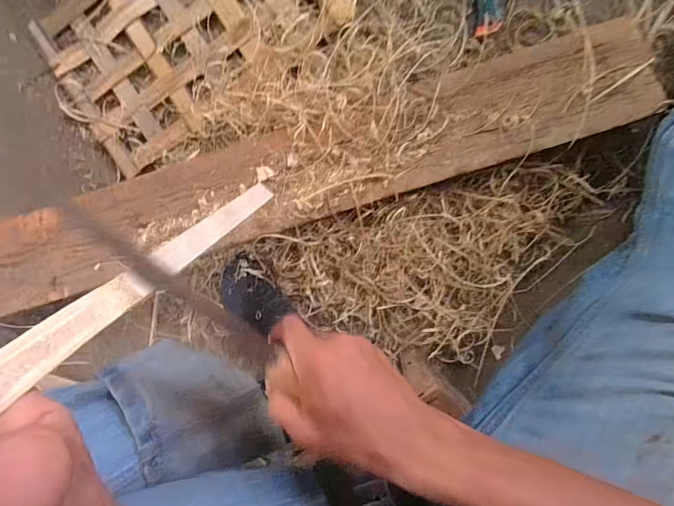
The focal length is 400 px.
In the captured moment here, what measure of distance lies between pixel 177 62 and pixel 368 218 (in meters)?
0.30

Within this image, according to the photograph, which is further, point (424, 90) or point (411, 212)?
point (411, 212)

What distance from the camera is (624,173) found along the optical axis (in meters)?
0.48

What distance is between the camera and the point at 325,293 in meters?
0.52

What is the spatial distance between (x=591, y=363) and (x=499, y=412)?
8.7 centimetres

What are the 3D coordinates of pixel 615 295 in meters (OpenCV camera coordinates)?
(0.256, 0.039, 0.379)

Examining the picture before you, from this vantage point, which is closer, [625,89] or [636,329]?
[636,329]

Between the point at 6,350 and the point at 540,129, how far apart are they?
1.588ft

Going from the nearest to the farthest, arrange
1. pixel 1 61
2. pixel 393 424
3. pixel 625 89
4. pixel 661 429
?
pixel 393 424 → pixel 661 429 → pixel 625 89 → pixel 1 61

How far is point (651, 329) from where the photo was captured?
34.3cm

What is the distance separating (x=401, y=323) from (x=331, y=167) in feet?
0.73

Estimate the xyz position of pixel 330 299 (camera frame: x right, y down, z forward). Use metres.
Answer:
(-0.009, 0.060, 0.521)

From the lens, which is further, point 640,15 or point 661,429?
point 640,15

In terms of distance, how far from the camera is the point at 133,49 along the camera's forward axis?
473 mm

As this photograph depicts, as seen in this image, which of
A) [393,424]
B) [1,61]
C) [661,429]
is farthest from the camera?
[1,61]

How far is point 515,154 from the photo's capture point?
1.439ft

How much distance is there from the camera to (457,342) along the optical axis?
0.52 metres

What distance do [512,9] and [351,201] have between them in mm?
297

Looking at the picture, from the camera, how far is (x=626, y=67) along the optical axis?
429 mm

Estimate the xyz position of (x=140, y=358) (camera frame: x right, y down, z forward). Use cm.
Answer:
(-20.0, 10.7, 40.1)

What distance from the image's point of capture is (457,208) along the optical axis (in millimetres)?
489

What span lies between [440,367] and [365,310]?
0.13 m

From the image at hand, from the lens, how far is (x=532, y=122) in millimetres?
435
